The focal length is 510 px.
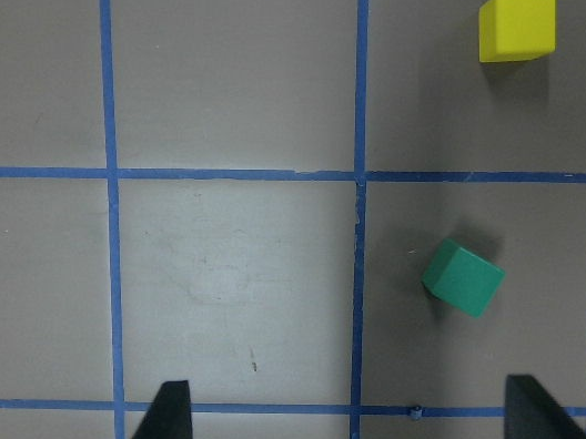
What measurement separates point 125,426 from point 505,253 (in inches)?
16.47

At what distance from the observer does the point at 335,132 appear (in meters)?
0.484

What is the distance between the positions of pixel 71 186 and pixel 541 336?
1.581ft

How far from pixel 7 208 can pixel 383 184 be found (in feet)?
1.194

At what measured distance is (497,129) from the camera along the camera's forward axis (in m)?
0.480

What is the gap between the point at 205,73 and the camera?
47.9 centimetres

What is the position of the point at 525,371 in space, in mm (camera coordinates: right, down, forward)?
(233, 153, 515)

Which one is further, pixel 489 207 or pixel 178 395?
pixel 489 207

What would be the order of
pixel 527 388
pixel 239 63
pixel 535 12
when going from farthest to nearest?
pixel 239 63 > pixel 535 12 > pixel 527 388

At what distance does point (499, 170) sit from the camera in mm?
485

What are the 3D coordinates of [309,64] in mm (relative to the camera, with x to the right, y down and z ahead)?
(15, -144, 475)

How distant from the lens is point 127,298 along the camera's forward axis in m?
0.514

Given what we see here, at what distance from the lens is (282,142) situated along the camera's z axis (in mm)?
487

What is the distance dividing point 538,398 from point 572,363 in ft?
1.484

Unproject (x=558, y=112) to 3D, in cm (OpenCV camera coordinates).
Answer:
(25.0, -10.1, 47.6)

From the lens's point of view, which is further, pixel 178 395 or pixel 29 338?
pixel 29 338

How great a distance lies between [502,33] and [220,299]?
0.351 metres

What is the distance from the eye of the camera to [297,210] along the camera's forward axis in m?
0.496

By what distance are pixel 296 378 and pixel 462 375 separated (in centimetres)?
16.6

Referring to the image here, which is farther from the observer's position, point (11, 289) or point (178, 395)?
point (11, 289)

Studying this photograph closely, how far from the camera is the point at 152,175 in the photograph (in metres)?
0.495

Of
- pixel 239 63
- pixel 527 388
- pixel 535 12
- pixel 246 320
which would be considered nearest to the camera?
pixel 527 388

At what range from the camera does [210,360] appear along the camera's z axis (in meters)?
0.521
